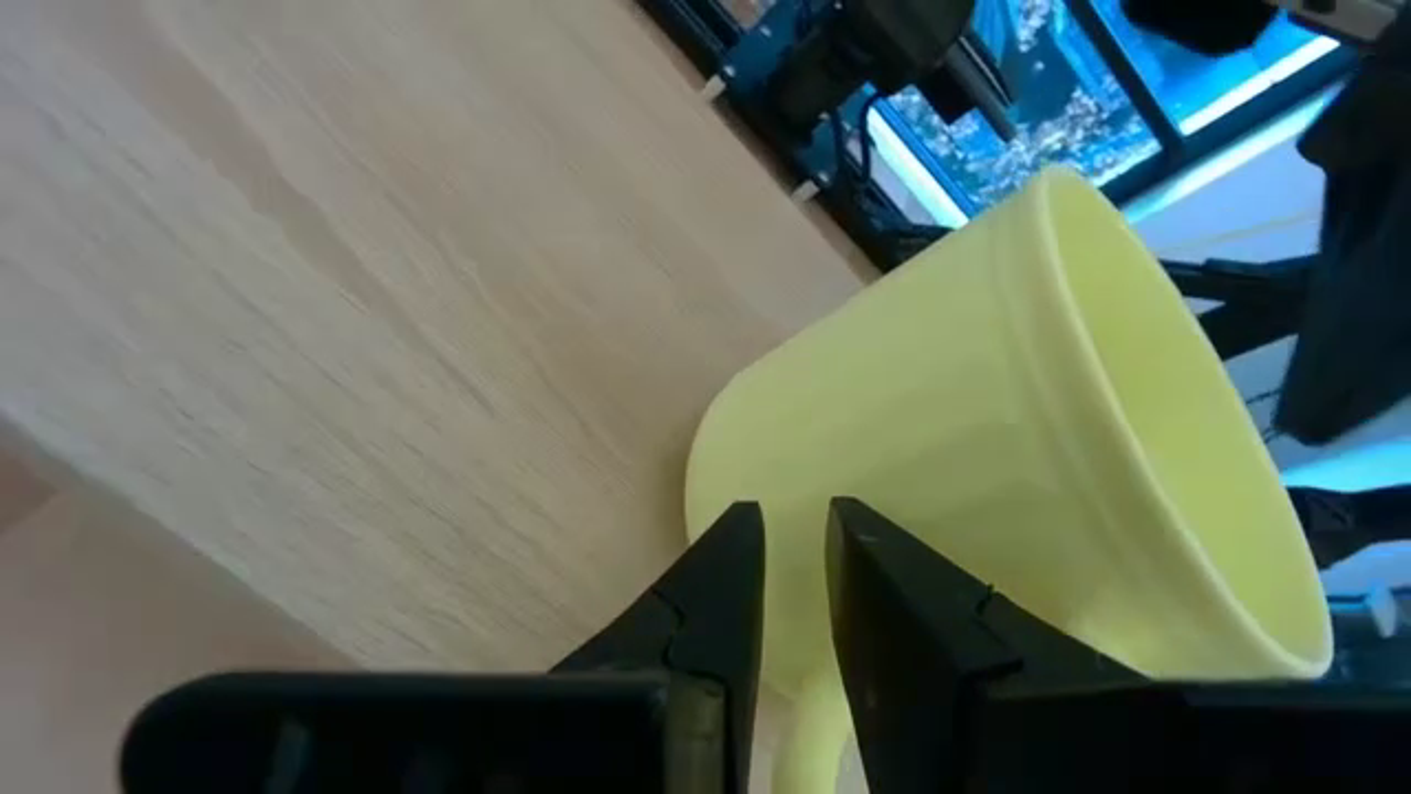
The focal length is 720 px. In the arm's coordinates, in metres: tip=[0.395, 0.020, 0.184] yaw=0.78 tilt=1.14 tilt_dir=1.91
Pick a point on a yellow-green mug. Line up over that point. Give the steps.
Yellow-green mug: at (1002, 400)
Where the gripper would land: (608, 605)
Gap right in the picture ~ 0.012 m
Gap up in the picture ~ 0.012 m
Picture right, in the arm's axes = (cos(yaw), sin(yaw)) = (cos(0.78), sin(0.78)) = (0.711, 0.703)
Picture up, in the arm's axes = (-sin(yaw), cos(yaw)) = (-0.703, 0.711)
Move = gap right * picture right + gap up * picture up = 0.012 * (0.711, 0.703) + 0.012 * (-0.703, 0.711) = (0.000, 0.017) m
New position = tip + move = (0.395, 0.020) + (0.000, 0.017) = (0.395, 0.037) m
Distance to move = sqrt(0.000**2 + 0.017**2) = 0.017 m
Lined up to begin with (within 0.02 m)? 0.017 < 0.02, so yes
